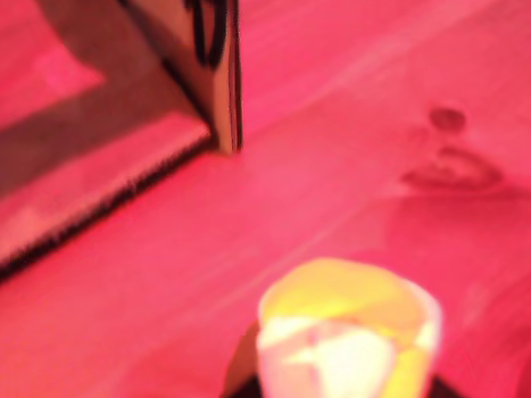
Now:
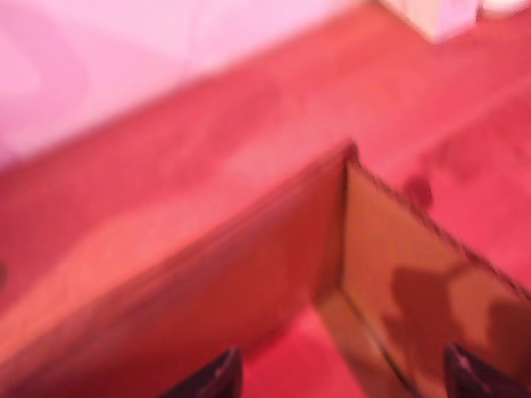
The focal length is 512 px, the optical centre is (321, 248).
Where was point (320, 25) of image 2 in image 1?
out of view
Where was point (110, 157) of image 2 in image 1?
out of view
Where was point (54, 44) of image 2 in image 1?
out of view
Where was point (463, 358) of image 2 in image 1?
on the gripper
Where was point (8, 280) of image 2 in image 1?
out of view
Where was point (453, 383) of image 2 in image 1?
on the gripper
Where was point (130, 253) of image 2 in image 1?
out of view
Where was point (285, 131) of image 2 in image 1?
out of view
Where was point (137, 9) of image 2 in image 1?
out of view
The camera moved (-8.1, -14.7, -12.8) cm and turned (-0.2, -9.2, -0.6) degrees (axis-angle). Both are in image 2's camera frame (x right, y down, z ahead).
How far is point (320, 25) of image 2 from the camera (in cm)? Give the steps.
In image 1: out of view, so can't triangulate
Estimated depth ≈ 51.3 cm
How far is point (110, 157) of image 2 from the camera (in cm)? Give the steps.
In image 1: out of view, so can't triangulate
Estimated depth ≈ 43.0 cm
